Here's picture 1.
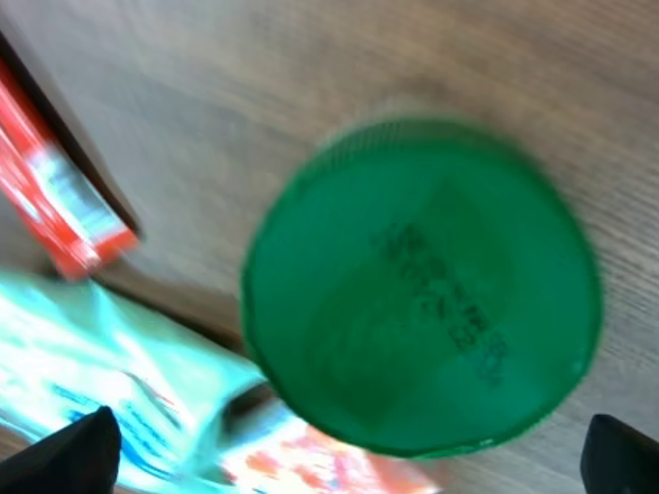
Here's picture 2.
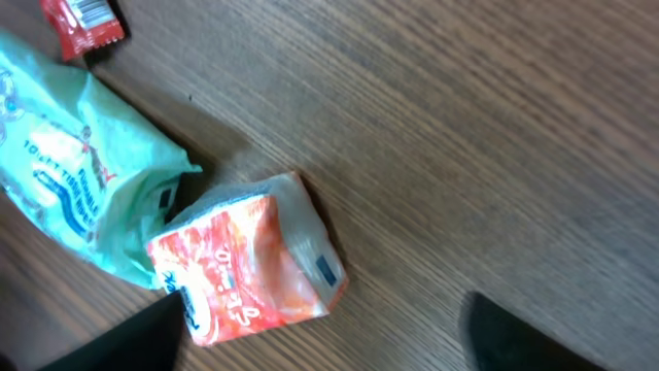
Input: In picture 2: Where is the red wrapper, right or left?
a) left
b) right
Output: a) left
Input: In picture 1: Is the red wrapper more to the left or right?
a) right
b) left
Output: b) left
